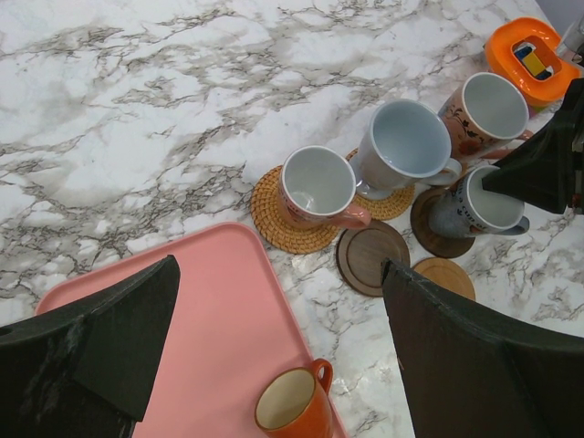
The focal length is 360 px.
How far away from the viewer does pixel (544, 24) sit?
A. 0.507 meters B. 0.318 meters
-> A. 0.507 meters
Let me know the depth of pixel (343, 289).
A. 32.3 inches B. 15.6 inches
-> B. 15.6 inches
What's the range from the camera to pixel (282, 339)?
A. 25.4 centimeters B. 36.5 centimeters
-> B. 36.5 centimeters
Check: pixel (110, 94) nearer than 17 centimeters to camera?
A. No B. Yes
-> A. No
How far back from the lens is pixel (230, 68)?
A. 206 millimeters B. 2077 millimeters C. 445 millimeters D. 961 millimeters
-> C. 445 millimeters
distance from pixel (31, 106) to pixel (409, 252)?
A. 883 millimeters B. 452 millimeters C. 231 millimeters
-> B. 452 millimeters
